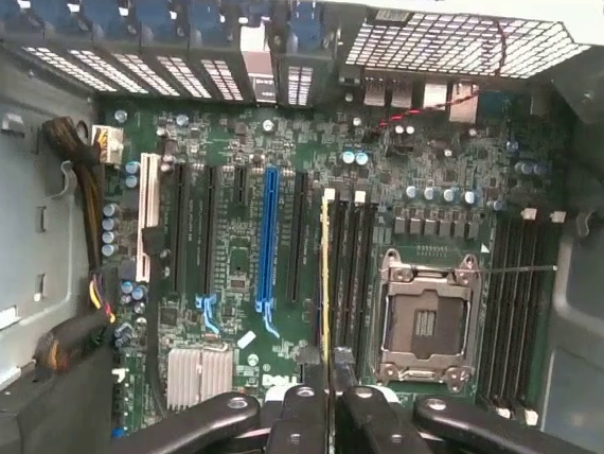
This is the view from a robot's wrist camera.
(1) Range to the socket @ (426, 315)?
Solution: 33.4 cm
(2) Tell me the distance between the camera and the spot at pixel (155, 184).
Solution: 31.7 cm
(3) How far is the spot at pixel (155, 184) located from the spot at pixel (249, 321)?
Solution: 13.0 cm
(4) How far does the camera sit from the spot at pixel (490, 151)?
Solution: 32.8 cm
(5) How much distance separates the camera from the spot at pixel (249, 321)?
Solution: 33.1 cm
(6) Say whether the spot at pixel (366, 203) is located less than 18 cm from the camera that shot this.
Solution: no
